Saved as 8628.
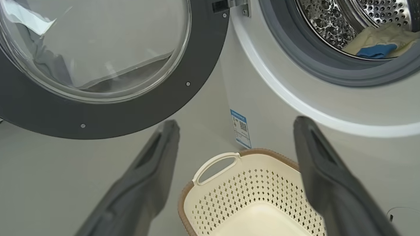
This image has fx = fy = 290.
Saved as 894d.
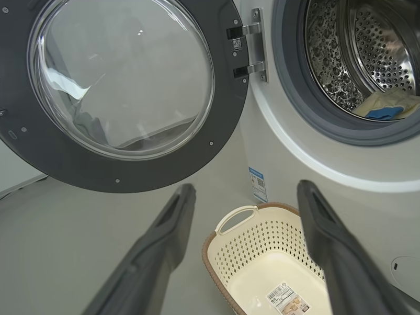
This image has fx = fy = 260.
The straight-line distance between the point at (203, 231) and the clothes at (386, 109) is 55.1 centimeters.
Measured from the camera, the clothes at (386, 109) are 45.0 centimeters away.
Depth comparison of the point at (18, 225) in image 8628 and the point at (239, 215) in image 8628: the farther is the point at (18, 225) in image 8628.
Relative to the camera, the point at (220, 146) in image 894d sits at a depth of 56.0 centimeters.
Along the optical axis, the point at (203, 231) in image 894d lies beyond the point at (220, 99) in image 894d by 23.5 centimeters.
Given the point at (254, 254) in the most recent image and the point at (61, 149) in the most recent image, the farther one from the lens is the point at (254, 254) in the most recent image.
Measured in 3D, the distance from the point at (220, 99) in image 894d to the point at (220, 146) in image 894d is 10.3 centimeters.
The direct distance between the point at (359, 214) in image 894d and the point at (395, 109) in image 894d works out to 20.8 centimeters.
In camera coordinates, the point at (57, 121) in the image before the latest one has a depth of 50.0 centimeters.
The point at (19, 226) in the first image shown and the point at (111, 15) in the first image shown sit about 59.7 centimeters from each other.
